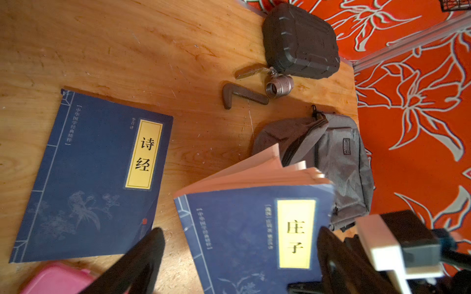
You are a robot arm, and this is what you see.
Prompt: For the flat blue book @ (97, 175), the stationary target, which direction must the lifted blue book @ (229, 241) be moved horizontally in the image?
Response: left

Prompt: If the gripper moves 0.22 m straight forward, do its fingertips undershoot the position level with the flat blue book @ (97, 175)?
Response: Nope.

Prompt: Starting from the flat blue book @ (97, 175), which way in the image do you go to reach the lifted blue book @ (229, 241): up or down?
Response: down

